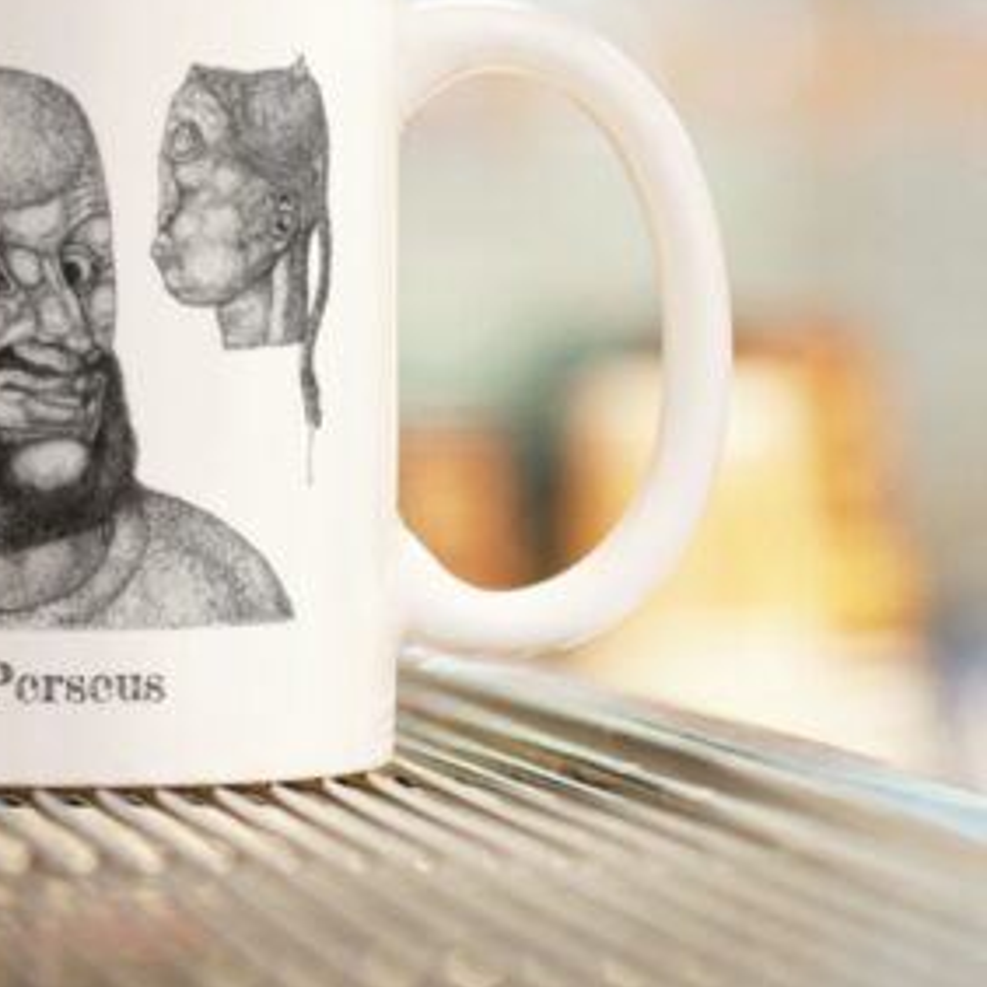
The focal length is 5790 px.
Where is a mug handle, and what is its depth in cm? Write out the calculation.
Position in the image: (680, 323)
Endpoints: (575, 22), (603, 624)
Size in pixels = √((603 − 575)² + (624 − 22)²) = 603 px
Physical size ≈ 7.0 cm
Depth = focal length × physical size / size in pixels = 5790 × 7.0 / 603 = 67.2 cm
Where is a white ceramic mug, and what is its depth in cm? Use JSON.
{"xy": [78, 327], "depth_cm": 61.7}
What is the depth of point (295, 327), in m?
0.633
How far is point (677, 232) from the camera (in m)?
0.669
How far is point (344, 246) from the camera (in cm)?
64.2
